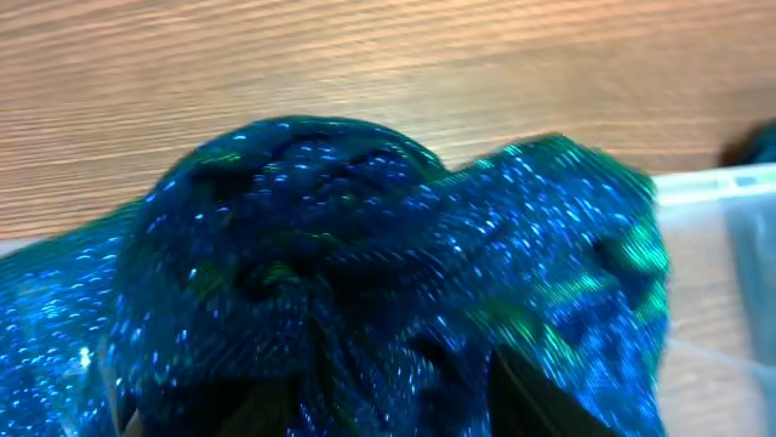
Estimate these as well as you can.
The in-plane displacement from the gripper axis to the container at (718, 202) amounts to 24.3 cm to the right and 4.3 cm down.
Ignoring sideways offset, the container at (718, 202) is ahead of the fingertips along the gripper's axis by 19.5 cm.
